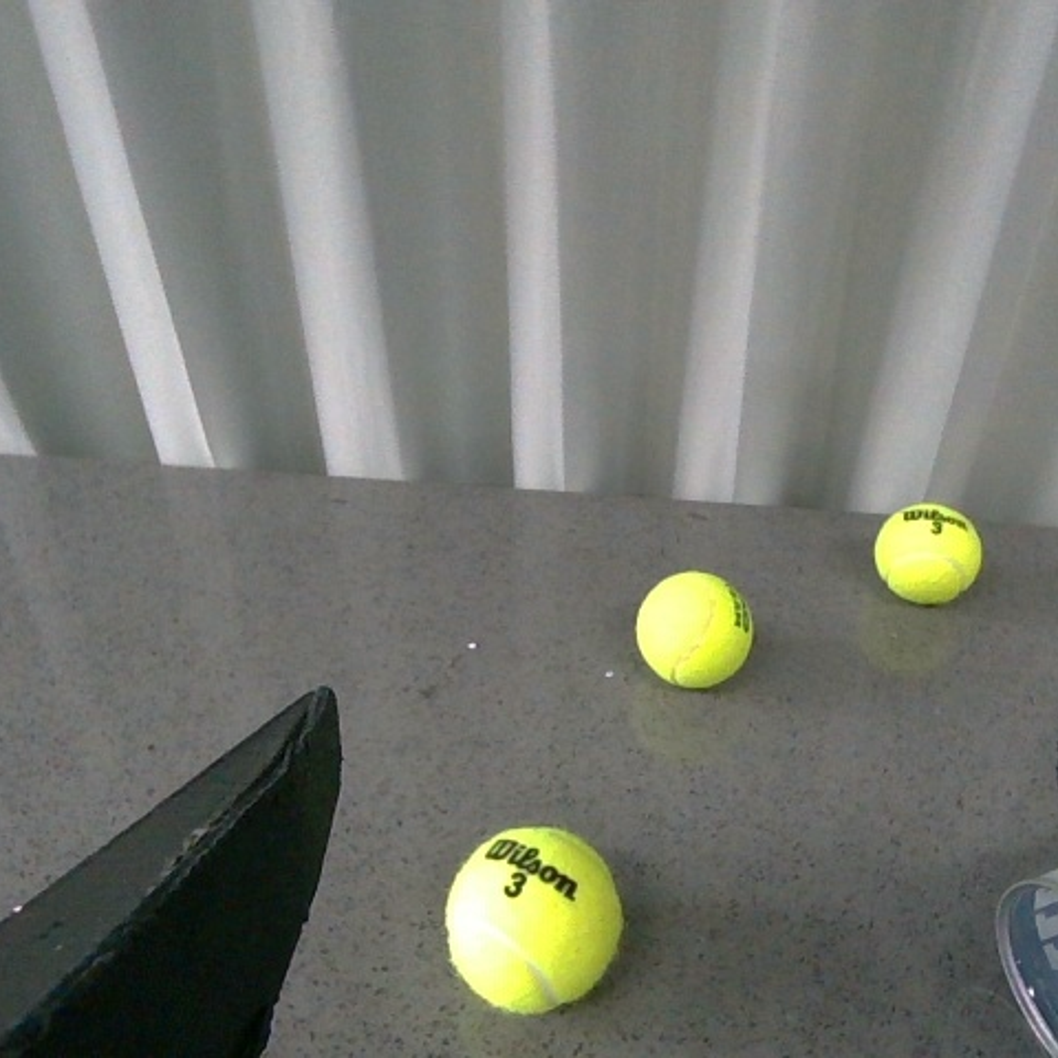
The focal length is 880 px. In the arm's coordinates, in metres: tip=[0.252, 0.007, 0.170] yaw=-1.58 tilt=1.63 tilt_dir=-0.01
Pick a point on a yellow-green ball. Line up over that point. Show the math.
Yellow-green ball: pixel (532, 904)
Where the gripper would land: below the picture
Error right in the picture: about -0.031 m
Error up in the picture: about 0.146 m
Picture right, in the arm's axes = (cos(yaw), sin(yaw)) = (cos(-1.58), sin(-1.58)) = (-0.009, -1.000)
Picture up, in the arm's axes = (-sin(yaw), cos(yaw)) = (1.000, -0.009)
Move = error right * picture right + error up * picture up = -0.031 * (-0.009, -1.000) + 0.146 * (1.000, -0.009) = (0.146, 0.030) m
New position = tip + move = (0.252, 0.007) + (0.146, 0.030) = (0.398, 0.037) m
Distance to move = sqrt(0.146^2 + 0.030^2) = 0.149 m
Lined up before moving (within 0.02 m)? 0.149 >= 0.02, so no
